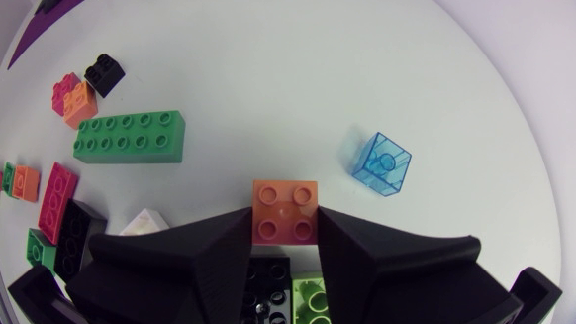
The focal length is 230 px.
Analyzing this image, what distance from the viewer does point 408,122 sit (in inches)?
7.07

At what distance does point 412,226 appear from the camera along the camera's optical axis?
0.151 m

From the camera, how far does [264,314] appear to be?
0.339 feet

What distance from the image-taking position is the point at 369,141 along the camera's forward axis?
0.507ft

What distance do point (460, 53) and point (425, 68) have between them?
0.434ft

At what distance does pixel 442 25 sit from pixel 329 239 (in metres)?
0.403

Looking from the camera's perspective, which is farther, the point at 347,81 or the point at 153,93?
the point at 347,81

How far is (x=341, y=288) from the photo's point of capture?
0.064 metres

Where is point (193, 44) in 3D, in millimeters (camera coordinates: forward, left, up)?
(178, 89, 110)

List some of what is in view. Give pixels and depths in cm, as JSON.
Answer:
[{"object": "black brick", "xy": [267, 283], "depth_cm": 10.9}, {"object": "translucent blue brick", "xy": [382, 164], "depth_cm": 14.1}, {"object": "long green brick", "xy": [129, 137], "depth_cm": 12.4}, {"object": "lime-green brick", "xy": [313, 303], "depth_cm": 10.9}]

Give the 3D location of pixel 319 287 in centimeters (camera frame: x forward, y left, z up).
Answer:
(11.1, -1.7, -7.0)

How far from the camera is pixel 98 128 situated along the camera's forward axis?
4.72 inches

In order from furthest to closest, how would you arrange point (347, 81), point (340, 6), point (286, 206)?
point (340, 6) → point (347, 81) → point (286, 206)

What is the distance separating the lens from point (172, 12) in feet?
0.625

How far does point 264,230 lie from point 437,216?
147 mm

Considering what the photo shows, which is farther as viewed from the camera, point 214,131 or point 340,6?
point 340,6

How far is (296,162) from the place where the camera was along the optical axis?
0.155 meters

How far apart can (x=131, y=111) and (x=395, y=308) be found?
203 millimetres
